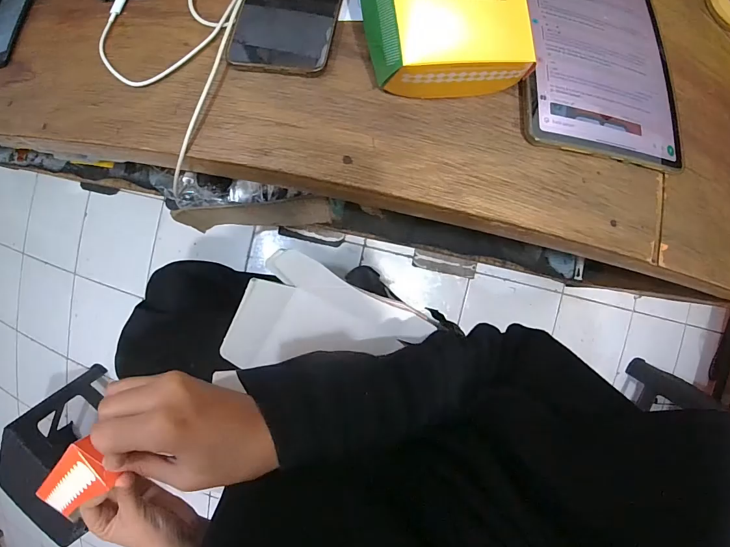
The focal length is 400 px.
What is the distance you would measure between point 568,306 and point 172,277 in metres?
1.075

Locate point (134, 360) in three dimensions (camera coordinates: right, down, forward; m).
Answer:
(-0.274, 0.108, 0.412)

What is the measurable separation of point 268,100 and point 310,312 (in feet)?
0.627

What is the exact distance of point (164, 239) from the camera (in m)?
1.040

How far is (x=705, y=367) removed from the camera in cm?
111.9

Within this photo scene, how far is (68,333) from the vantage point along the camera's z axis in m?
1.058

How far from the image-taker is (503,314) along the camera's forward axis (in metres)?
1.075

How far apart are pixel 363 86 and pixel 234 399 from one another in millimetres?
225

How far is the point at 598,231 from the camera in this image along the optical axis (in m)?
0.275

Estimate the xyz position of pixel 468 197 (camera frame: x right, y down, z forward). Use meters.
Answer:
(0.073, -0.053, 0.271)

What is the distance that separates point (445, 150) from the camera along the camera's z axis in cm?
27.0

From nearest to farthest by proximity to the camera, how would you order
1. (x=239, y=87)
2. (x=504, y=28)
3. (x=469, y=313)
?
1. (x=504, y=28)
2. (x=239, y=87)
3. (x=469, y=313)

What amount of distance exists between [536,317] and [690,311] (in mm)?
718

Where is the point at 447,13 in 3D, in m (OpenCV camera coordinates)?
(0.051, -0.154, 0.197)

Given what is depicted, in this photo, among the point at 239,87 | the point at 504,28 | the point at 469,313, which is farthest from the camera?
the point at 469,313

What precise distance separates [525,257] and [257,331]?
769 mm

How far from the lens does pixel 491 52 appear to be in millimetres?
209

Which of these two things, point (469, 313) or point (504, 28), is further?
point (469, 313)

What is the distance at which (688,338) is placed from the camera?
110.0 centimetres

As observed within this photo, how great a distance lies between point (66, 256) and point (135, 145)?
44.42 inches

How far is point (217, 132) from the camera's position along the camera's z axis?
0.263m

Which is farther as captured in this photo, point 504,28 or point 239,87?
point 239,87

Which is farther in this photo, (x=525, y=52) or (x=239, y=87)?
(x=239, y=87)
